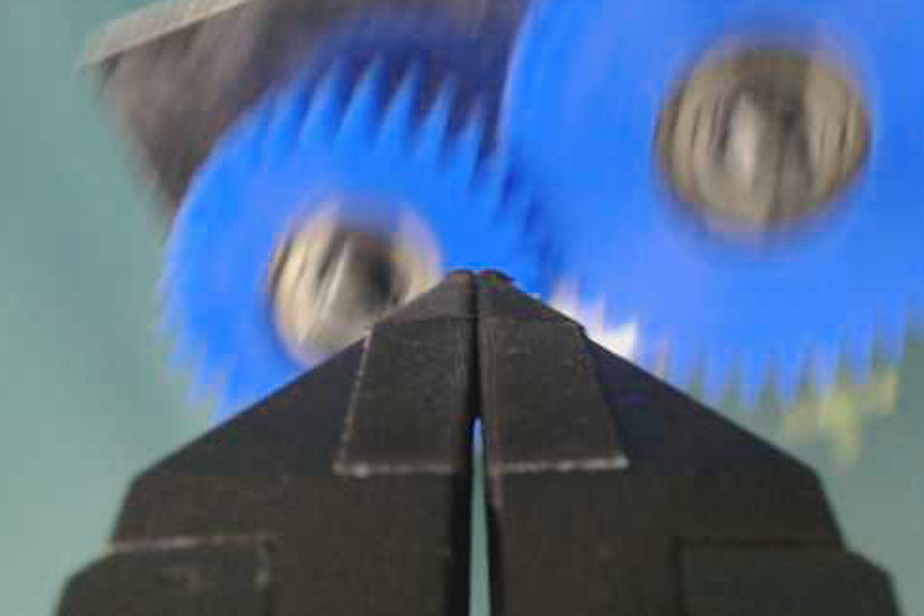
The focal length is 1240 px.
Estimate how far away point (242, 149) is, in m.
0.199
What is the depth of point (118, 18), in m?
0.252
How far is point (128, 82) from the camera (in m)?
0.232
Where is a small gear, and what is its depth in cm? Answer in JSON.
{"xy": [339, 200], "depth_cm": 19.9}
